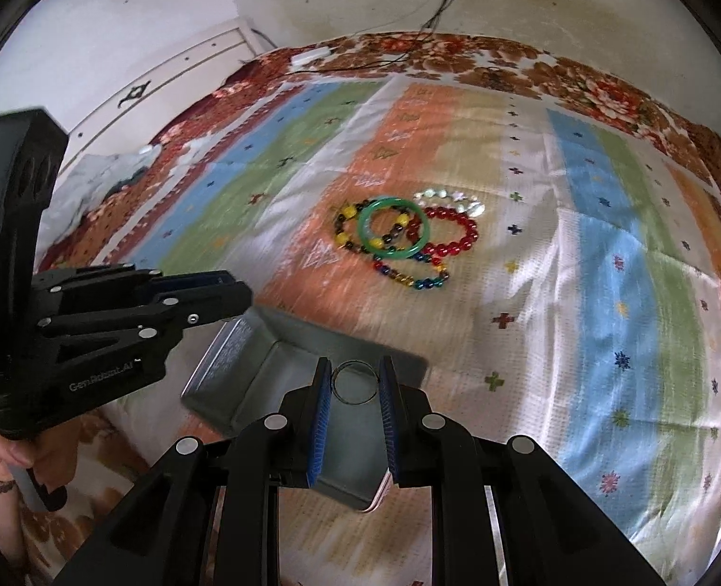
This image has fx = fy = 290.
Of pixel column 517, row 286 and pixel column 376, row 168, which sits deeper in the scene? Pixel column 376, row 168 is the more distant one.
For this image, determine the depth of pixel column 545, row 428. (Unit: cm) Estimated at 17.3cm.
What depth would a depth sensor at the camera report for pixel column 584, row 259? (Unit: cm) Roughly 24.7cm from the viewpoint.
